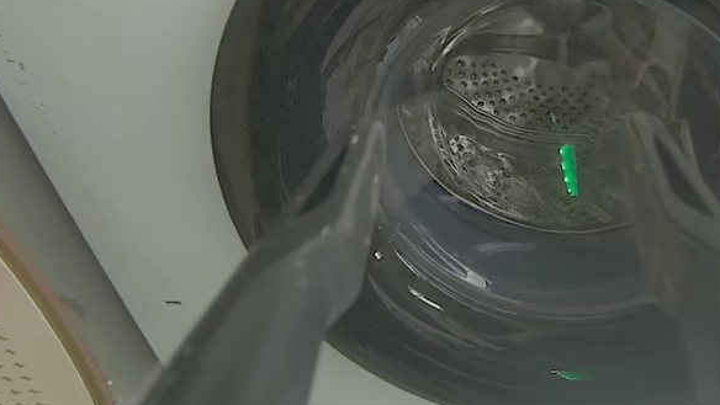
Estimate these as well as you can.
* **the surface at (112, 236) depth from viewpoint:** 66.1 cm
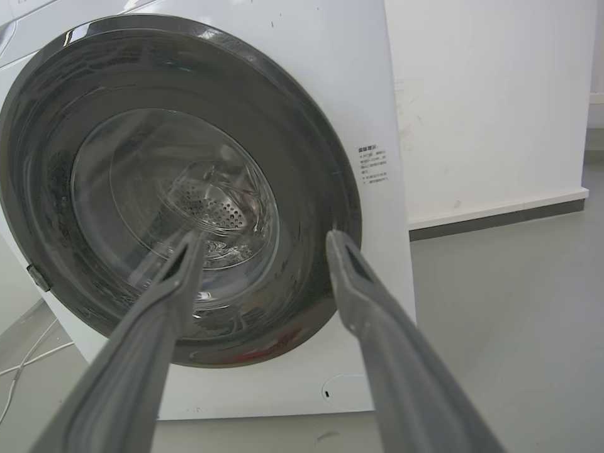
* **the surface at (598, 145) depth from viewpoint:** 136.9 cm
